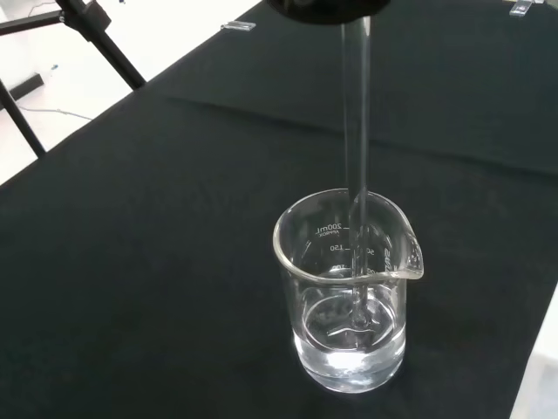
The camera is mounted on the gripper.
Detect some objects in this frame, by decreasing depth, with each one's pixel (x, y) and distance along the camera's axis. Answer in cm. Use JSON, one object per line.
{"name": "black tripod", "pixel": [90, 20], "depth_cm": 58.4}
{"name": "clear glass beaker", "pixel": [350, 332], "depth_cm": 29.4}

